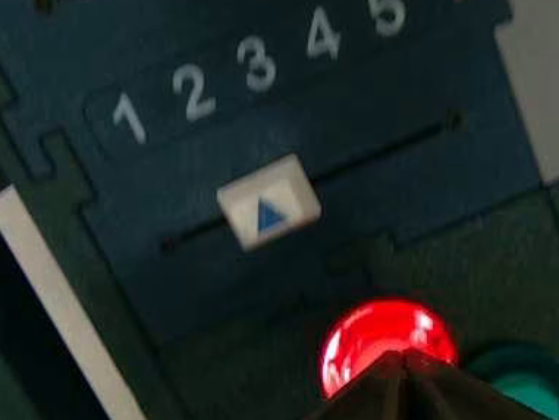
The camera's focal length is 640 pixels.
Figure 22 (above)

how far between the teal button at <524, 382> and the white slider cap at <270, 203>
2.9 inches.

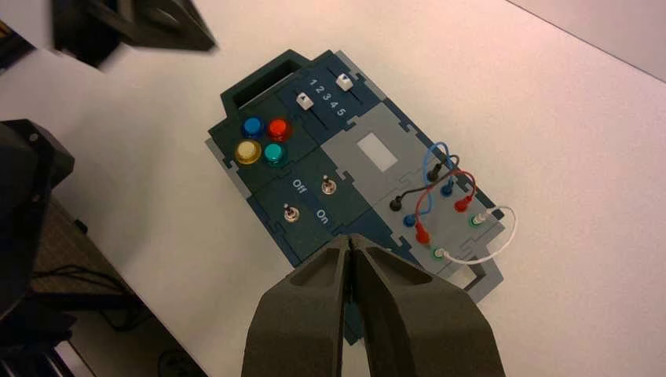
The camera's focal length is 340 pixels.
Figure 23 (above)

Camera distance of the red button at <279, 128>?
16.1 inches.

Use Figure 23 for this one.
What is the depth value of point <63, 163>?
16.4 inches.

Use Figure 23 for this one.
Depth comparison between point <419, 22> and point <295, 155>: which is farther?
Point <419, 22>.

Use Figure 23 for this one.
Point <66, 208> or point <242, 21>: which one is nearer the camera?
Point <66, 208>.

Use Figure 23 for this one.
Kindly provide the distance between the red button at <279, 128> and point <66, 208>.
14.3 inches.

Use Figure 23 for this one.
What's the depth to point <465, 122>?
19.6 inches.

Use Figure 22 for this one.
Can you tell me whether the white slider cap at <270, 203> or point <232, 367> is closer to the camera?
The white slider cap at <270, 203>.

